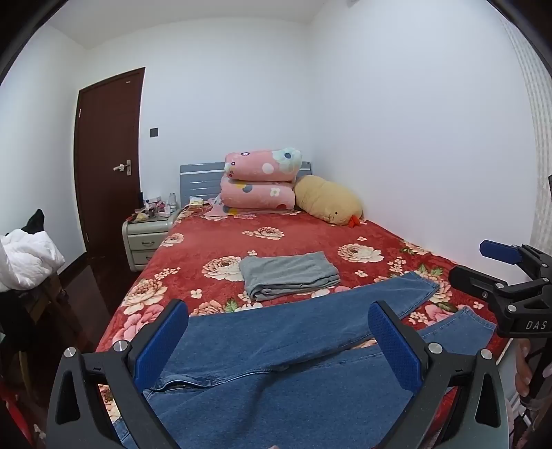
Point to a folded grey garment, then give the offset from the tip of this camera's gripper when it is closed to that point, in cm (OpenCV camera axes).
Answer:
(288, 274), offset (3.7, 8.3, 57.9)

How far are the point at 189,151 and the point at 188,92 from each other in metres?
0.61

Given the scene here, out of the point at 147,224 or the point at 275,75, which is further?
the point at 275,75

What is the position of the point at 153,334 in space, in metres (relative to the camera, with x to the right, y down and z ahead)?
(-0.056, 0.043, 0.077)

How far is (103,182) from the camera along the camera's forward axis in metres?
1.61

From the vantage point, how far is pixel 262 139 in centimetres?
189.7

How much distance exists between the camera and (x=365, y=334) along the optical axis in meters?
0.43

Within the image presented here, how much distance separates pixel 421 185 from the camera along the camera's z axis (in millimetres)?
779

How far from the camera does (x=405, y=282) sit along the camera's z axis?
637 millimetres

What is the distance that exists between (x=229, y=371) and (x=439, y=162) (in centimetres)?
99.0

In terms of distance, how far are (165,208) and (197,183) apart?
1.264 feet

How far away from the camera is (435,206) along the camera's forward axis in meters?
0.72

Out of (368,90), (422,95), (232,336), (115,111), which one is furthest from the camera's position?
(115,111)

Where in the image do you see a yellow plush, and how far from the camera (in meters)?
(328,200), 1.343 meters

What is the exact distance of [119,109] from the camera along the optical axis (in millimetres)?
1402

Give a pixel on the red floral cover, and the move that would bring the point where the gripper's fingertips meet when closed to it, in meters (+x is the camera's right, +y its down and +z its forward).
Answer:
(310,238), offset (0.174, -0.041, 0.975)

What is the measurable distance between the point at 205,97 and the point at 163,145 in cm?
61.1

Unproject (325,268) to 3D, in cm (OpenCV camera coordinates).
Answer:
(16.4, 9.8, 71.1)

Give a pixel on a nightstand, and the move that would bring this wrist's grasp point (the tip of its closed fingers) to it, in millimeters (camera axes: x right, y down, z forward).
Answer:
[147,238], offset (-1058, -45, 1372)

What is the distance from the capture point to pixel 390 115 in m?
0.86

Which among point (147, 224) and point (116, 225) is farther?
point (116, 225)
